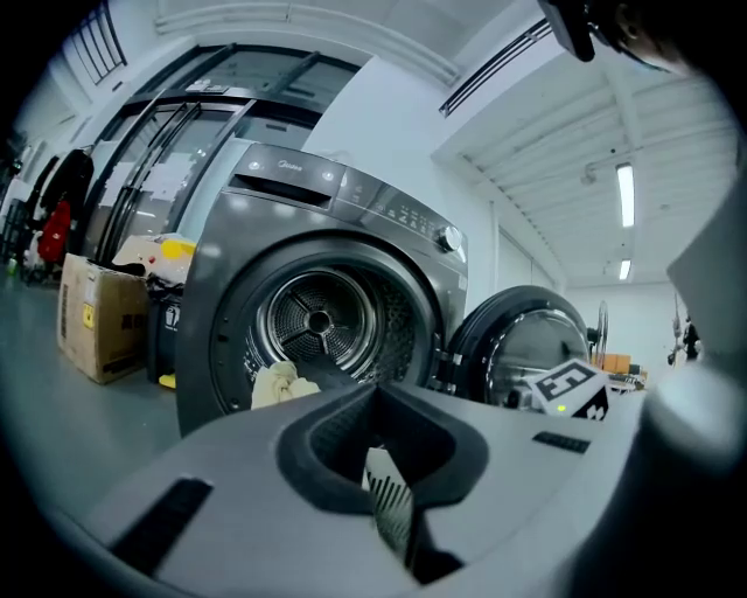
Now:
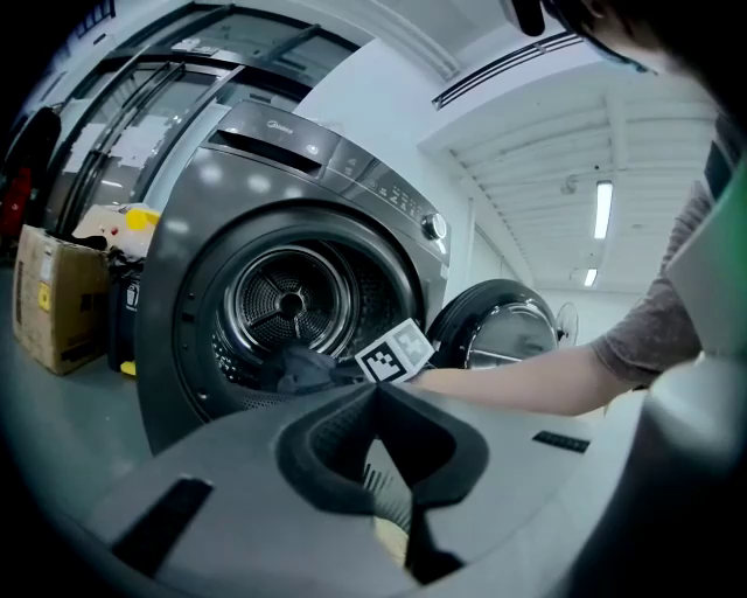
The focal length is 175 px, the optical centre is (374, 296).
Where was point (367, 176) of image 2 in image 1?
[377, 202]
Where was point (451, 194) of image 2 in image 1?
[470, 200]
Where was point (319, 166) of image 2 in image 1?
[329, 198]
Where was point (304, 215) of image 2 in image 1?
[322, 244]
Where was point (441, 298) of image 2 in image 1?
[462, 310]
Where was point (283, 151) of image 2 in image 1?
[294, 188]
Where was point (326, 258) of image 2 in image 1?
[350, 277]
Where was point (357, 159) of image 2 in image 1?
[365, 186]
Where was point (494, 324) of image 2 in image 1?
[517, 333]
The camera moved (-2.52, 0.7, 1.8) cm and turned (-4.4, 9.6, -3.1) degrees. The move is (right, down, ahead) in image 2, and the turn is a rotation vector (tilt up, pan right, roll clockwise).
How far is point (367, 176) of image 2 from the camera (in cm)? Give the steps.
In image 1: (377, 202)
Lens distortion: too large to triangulate
Estimated depth ≈ 28.7 cm
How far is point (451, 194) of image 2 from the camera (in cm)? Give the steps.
In image 1: (470, 200)
Lens distortion: too large to triangulate
Estimated depth ≈ 184.7 cm
